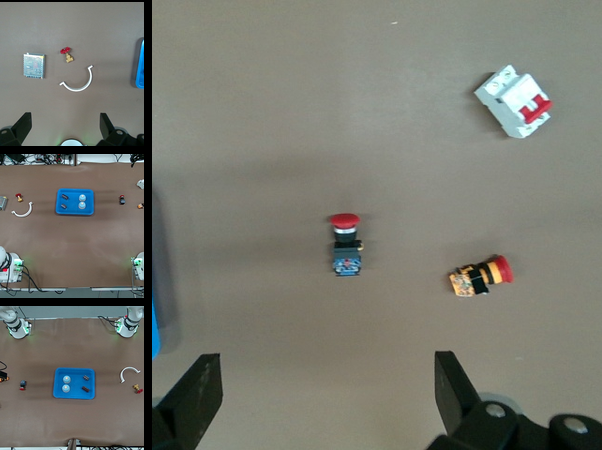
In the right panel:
1. Check whether the red-capped push button seen at (347, 246) sits less than 50 cm away from the jaw tips.
yep
